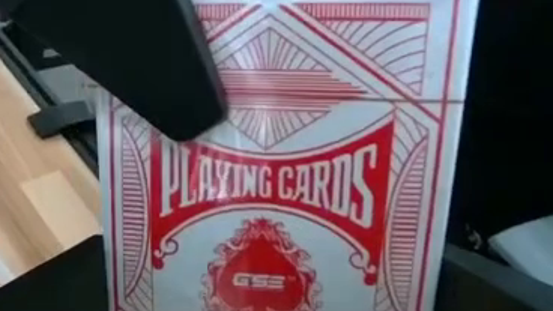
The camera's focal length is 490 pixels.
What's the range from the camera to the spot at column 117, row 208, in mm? About 95 mm.
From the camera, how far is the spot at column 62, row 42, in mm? About 82 mm.
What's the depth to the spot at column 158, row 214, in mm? About 94 mm.
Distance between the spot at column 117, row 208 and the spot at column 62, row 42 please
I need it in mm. About 33 mm.
